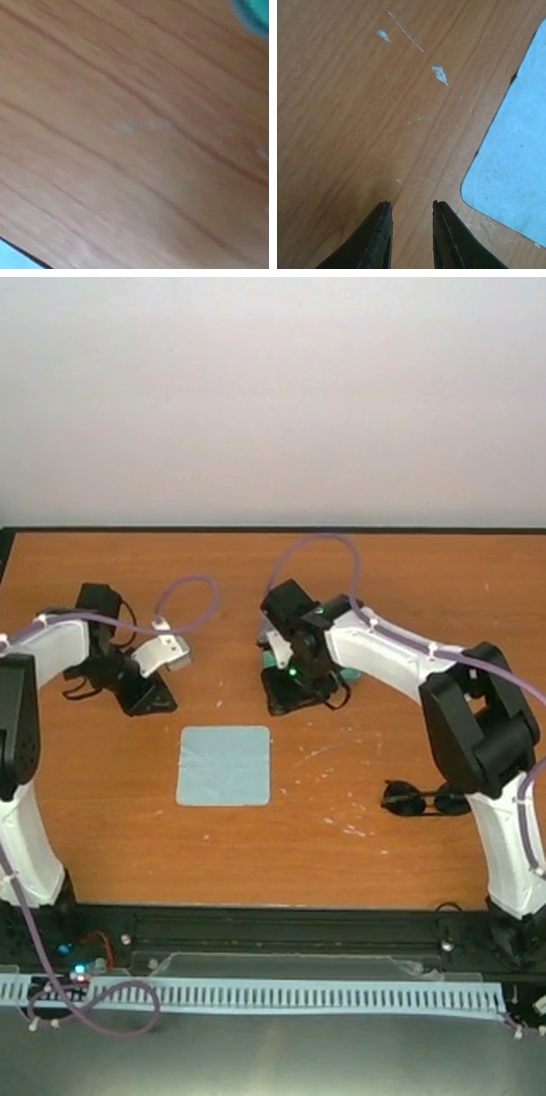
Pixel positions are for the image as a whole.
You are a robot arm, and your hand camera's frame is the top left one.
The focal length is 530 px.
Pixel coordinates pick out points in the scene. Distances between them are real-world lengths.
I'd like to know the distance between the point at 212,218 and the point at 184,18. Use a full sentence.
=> The segment joining the point at 212,218 and the point at 184,18 has a length of 4.2 centimeters.
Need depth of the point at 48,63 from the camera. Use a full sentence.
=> Seen from the camera, the point at 48,63 lies at a depth of 12.0 centimeters.
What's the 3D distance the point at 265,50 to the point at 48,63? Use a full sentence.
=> A string stretched from the point at 265,50 to the point at 48,63 would measure 4.8 centimeters.
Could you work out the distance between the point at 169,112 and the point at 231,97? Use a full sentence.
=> The 3D distance between the point at 169,112 and the point at 231,97 comes to 1.4 centimeters.
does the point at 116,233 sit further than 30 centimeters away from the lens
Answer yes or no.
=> no
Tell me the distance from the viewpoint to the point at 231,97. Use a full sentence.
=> Measured from the camera, the point at 231,97 is 10.8 centimeters away.
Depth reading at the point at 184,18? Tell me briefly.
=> The point at 184,18 is at a depth of 10.9 centimeters.
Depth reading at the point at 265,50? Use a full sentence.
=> Measured from the camera, the point at 265,50 is 10.4 centimeters away.
